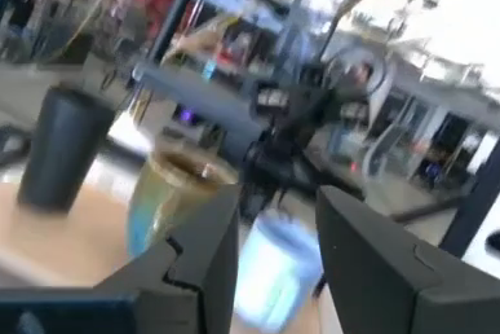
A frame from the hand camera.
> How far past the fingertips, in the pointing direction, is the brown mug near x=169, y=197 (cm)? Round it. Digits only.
26
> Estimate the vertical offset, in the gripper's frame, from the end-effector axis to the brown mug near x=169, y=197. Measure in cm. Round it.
14 down
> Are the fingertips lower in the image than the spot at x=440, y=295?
No
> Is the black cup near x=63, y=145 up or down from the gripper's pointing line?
down
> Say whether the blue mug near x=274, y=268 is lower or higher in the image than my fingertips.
Lower
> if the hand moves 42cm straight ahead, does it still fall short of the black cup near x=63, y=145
No
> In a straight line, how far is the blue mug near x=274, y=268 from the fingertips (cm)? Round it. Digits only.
31
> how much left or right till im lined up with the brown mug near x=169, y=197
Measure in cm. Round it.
8 to the left
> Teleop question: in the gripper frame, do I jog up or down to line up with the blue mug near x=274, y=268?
down
